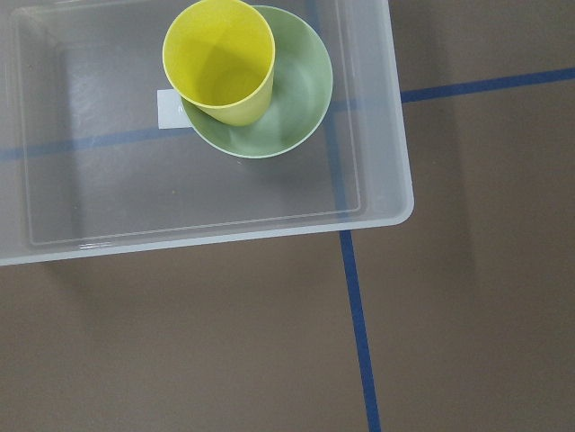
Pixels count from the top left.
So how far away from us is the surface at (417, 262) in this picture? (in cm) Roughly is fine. Around 36 cm.
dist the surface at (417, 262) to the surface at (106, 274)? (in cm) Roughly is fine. 27 cm
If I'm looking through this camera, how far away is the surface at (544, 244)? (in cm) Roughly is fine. I'd say 36 cm.
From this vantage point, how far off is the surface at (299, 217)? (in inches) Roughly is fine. About 14 in from the camera.
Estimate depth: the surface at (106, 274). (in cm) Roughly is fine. I'd say 36 cm.
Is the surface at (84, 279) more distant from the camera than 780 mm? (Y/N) N
